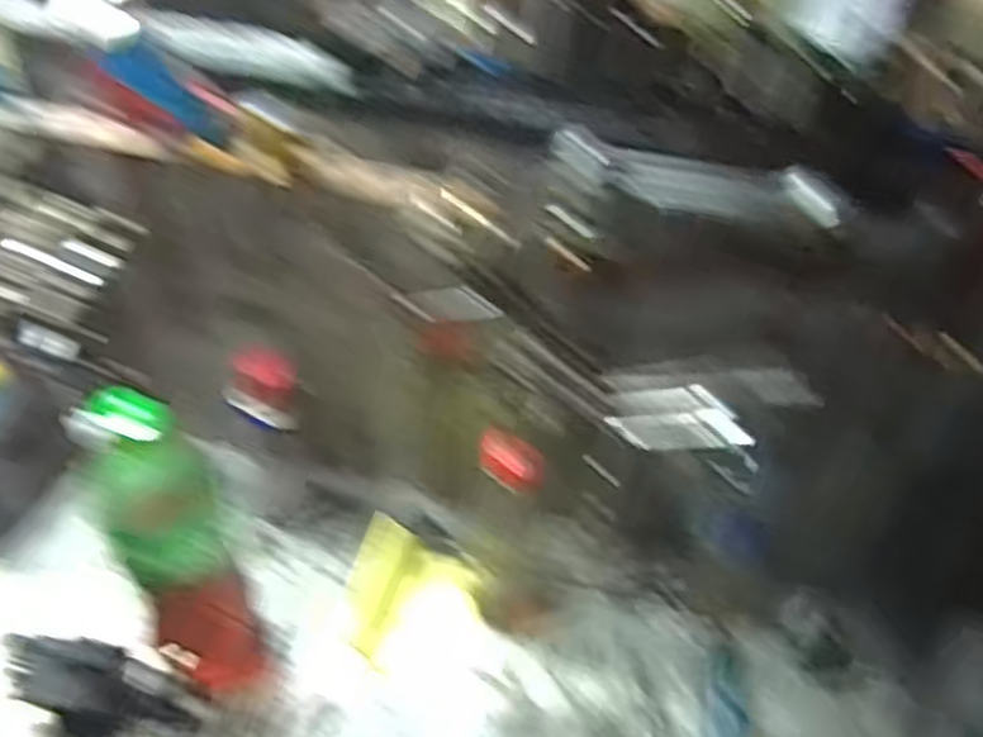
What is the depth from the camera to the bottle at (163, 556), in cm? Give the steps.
Opposite edges: (126, 386), (217, 698)
Real size parallel to the image plane ~ 21.9 cm
Size in pixels = sqrt((217 - 126)**2 + (698 - 386)**2) = 325 px
Focal length ~ 940 px
Distance from the camera = focal length * real size / size in pixels = 940 * 21.9 / 325 = 63.3 cm
